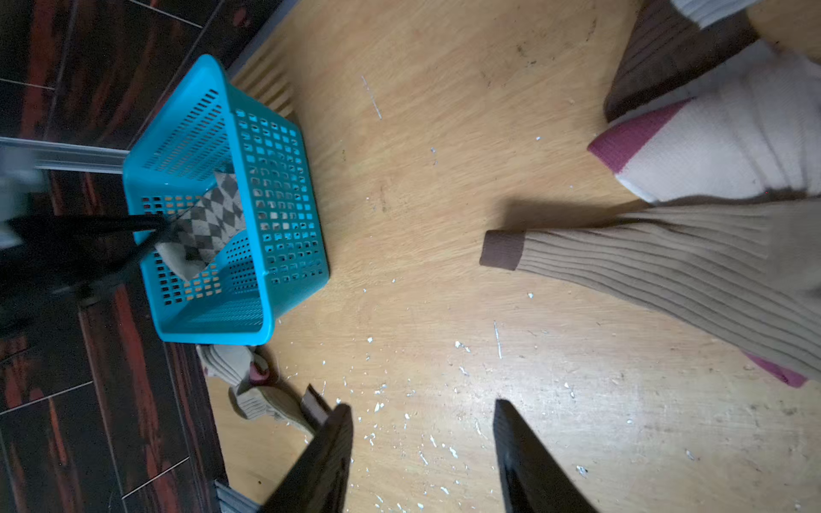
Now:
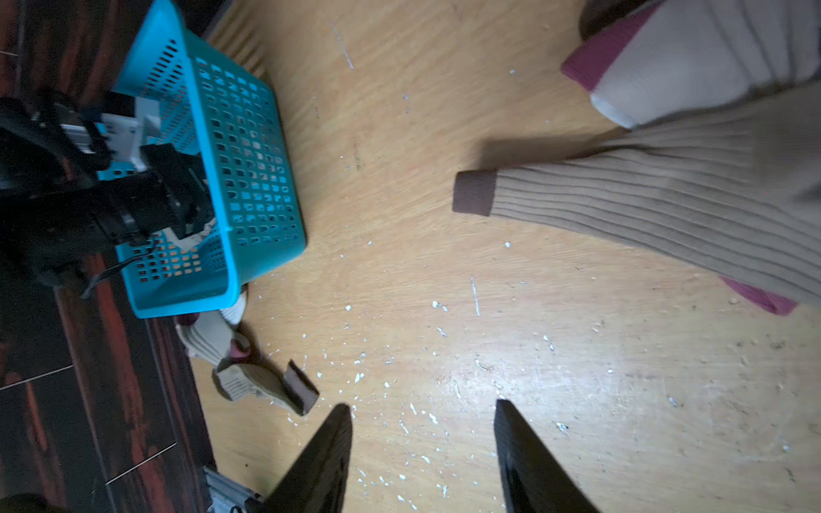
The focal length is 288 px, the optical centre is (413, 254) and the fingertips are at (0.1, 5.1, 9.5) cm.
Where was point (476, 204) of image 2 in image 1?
[504, 261]
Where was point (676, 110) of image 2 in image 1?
[695, 195]
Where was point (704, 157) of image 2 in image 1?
[722, 241]
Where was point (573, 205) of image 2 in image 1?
[596, 268]
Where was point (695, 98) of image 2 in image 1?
[713, 188]
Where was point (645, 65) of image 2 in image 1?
[667, 155]
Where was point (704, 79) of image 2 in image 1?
[721, 173]
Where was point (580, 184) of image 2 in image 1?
[603, 251]
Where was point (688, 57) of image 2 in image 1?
[706, 153]
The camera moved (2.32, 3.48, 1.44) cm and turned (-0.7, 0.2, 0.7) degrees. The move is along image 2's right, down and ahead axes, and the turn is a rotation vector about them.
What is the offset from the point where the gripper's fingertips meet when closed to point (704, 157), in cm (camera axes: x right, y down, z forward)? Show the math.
In image 1: (722, 241)
Lens distortion: small, but non-square pixels can throw off triangulation
Estimated depth ≈ 15.2 cm
Right of the camera ≈ 15.4 cm
Down from the camera ≈ -4.8 cm
Offset = (right, down, depth) - fingertips = (15.4, -4.8, 15.2) - (0.1, 5.1, 9.5) = (15.3, -9.9, 5.7) cm
Between the fingers? no
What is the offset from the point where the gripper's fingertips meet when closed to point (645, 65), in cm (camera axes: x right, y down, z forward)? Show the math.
In image 1: (667, 155)
Lens distortion: small
With the camera's turn undone = (667, 155) rotated by (0.7, -0.2, -0.7) degrees = (665, 148)
Parallax in y = 148 - 65 = 83 px
Pixels from centre = 148 - 254 = -106 px
Depth = (focal length · move down - pixels from centre · move ahead) / parallax = (288 · 3.48 - (-106) · 1.44) / 83 = (1002.24 - (-152.64)) / 83 = 1154.88 / 83 = 13.9 cm
Right of the camera ≈ 11.2 cm
Down from the camera ≈ -8.6 cm
Offset = (right, down, depth) - fingertips = (11.2, -8.6, 13.9) - (0.1, 5.1, 9.5) = (11.1, -13.7, 4.4) cm
Between the fingers? no
